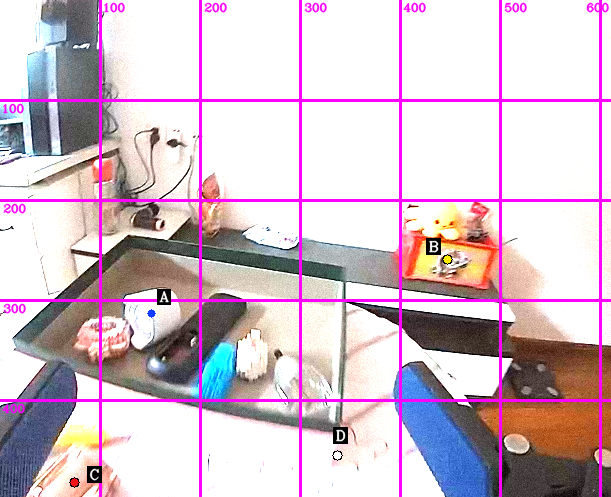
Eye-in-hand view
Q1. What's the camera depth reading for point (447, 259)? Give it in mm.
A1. 1211

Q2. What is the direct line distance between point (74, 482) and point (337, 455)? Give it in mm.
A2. 198

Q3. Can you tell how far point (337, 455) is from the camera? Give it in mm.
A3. 274

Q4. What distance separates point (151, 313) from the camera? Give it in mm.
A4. 337

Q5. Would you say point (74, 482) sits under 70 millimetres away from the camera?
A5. nope

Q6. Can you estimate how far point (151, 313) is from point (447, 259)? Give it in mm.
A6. 1073

